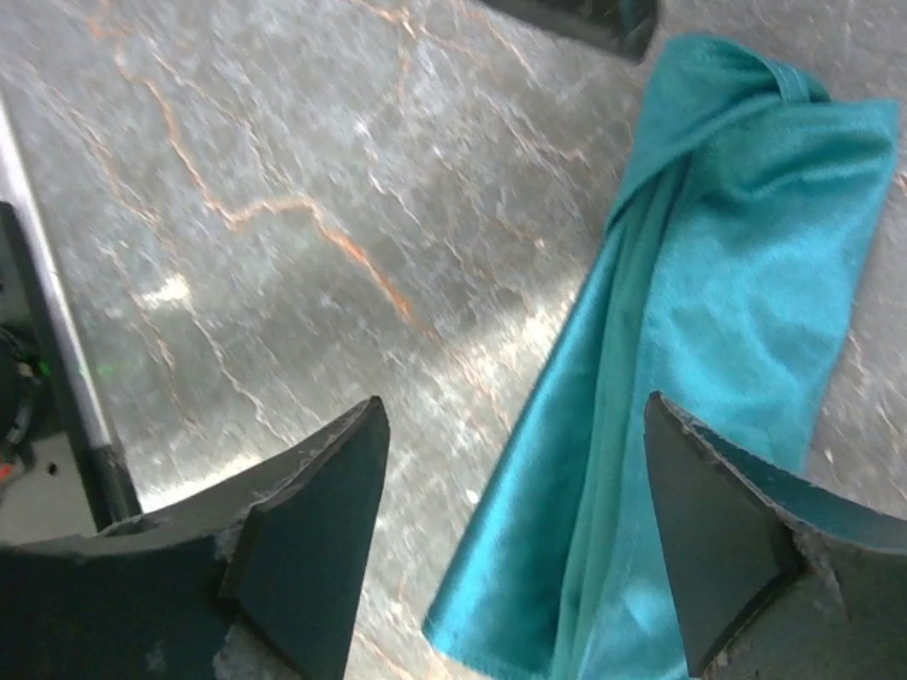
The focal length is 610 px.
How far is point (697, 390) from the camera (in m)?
0.213
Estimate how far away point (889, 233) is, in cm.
21.6
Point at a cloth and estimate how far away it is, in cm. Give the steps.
Position in the image: (710, 318)
Edge pixels: (560, 334), (809, 437)
Size in the image = sqrt((809 - 560)**2 + (437 - 334)**2) = 269 px
Physical size ~ 9.4 cm
Distance from the camera = focal length * physical size / size in the image = 610 * 9.4 / 269 = 21.3 cm
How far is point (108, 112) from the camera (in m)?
0.313
